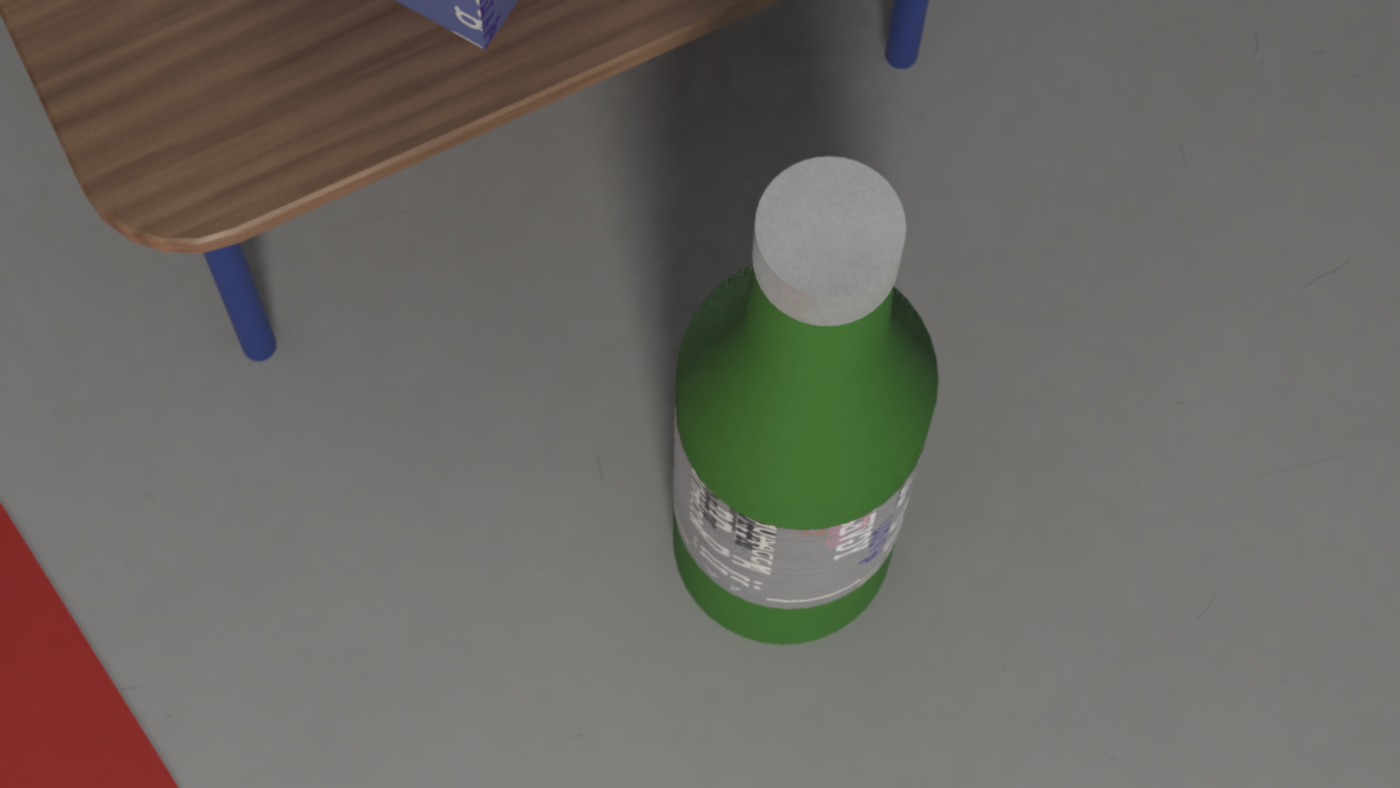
Range to the bottle at pixel (x=802, y=411) (cm)? 63.4 cm
Say the depth of the point at (x=624, y=11). (Unit: cm) 71.2 cm
Report the depth value at the point at (x=165, y=230). (Unit: cm) 69.2 cm
I'd like the distance from the camera to the point at (x=912, y=268). (Unit: cm) 82.6 cm
What's the as-the-crow-flies distance from the point at (x=1218, y=692) to the bottle at pixel (x=802, y=411) (cm)? 20.9 cm
What is the distance between the camera and the point at (x=1326, y=442) (cm)? 81.2 cm
